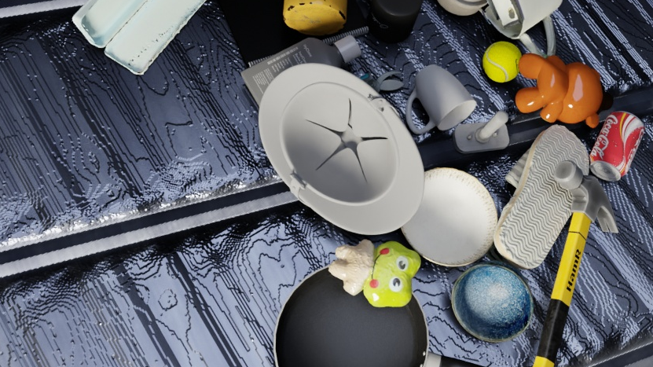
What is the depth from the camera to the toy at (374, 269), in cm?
96.7
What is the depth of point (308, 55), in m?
1.069
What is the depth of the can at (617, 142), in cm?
116.5
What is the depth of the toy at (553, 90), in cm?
116.7
